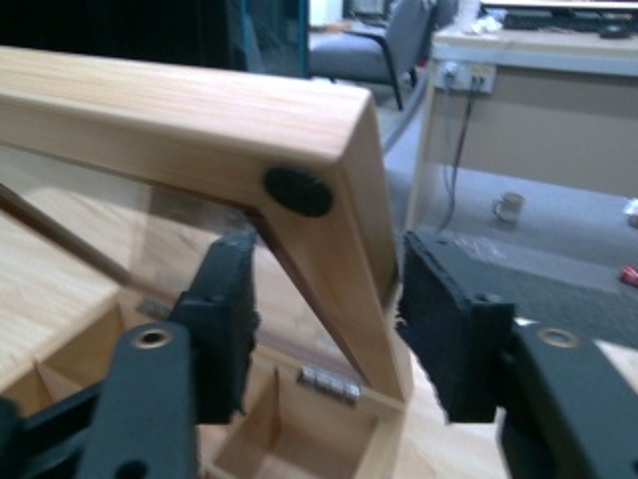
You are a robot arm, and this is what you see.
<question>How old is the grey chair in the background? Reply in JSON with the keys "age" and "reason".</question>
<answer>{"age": null, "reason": "The photo can't show how old the chair is."}</answer>
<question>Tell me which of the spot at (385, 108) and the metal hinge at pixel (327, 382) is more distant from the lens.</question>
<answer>the spot at (385, 108)</answer>
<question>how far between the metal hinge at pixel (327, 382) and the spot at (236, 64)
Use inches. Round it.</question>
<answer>56in</answer>
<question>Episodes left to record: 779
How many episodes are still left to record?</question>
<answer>779 episodes</answer>
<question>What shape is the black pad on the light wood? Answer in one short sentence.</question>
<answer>The black pad is round, looking oval from this angle.</answer>
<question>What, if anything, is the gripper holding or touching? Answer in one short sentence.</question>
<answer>The gripper's fingers are on either side of the corner of a wooden lid frame, but I can't tell whether they are touching it.</answer>
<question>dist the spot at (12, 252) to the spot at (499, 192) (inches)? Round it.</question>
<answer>81in</answer>
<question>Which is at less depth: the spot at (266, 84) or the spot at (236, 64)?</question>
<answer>the spot at (266, 84)</answer>
